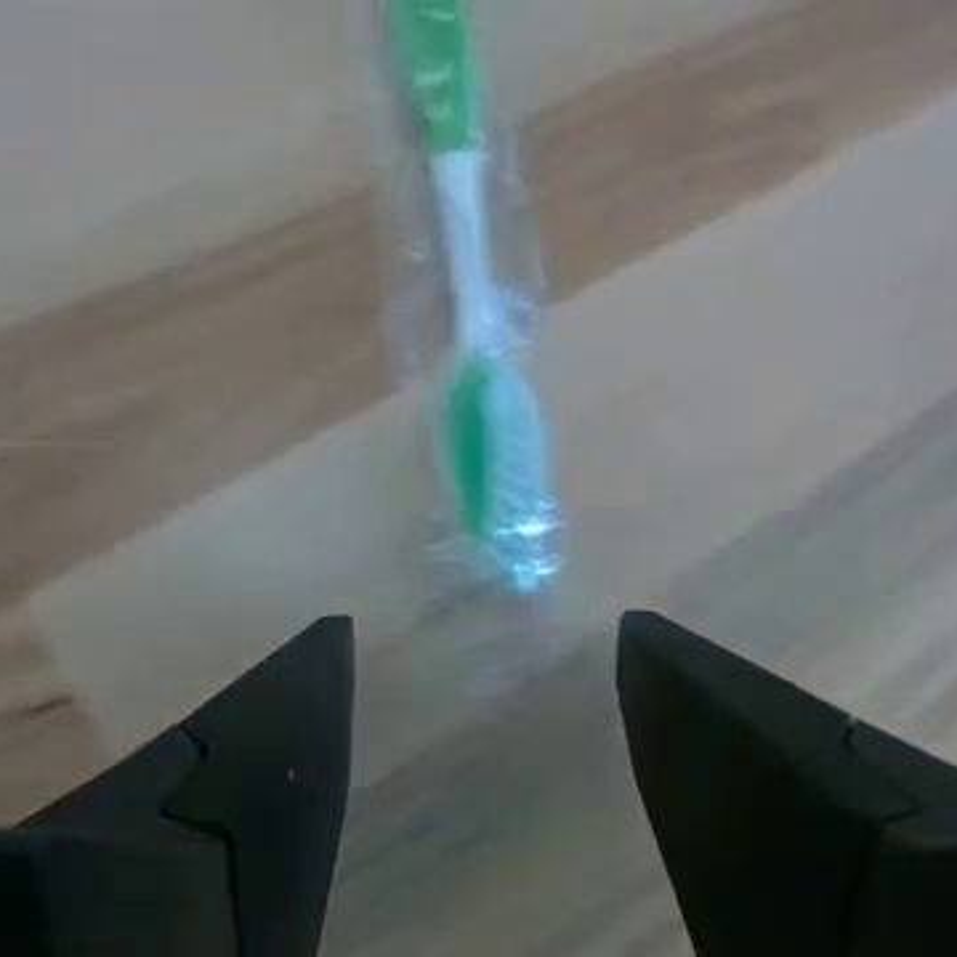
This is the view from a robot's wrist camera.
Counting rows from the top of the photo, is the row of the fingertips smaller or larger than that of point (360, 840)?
smaller
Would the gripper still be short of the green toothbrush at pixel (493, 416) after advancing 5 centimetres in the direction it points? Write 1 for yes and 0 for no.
0
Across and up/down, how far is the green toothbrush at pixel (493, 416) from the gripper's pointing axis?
0.1 centimetres to the right / 2.2 centimetres up
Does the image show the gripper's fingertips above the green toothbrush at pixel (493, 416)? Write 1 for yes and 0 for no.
0
